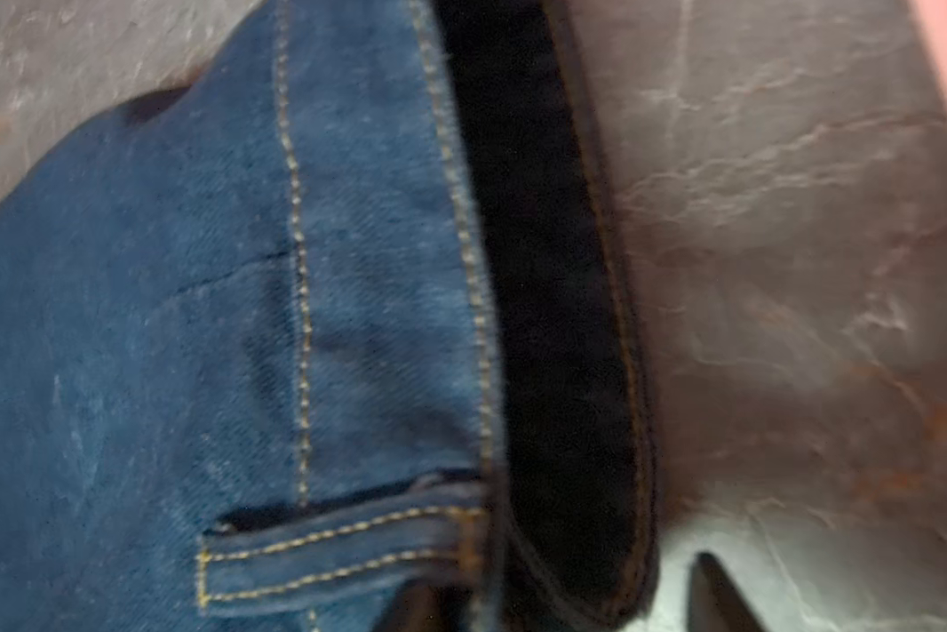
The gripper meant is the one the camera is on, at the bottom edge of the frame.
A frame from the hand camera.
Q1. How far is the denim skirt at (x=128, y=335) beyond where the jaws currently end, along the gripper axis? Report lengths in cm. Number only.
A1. 8.2

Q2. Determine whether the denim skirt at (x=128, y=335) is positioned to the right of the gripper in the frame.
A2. No.

